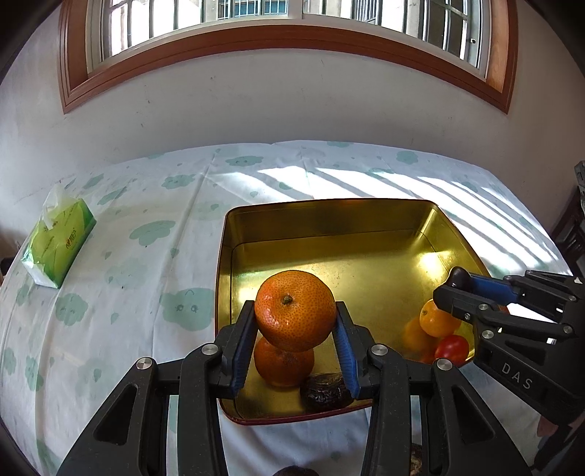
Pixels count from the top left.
Question: In the camera image, which way does the gripper travel when it goes straight from the wrinkled dark fruit at x=324, y=392 over to the red tomato at x=453, y=348: right or left?
Answer: right

Question: Which side of the frame should the arm head for if it wants to touch the red tomato at x=453, y=348: left or right?
Answer: right

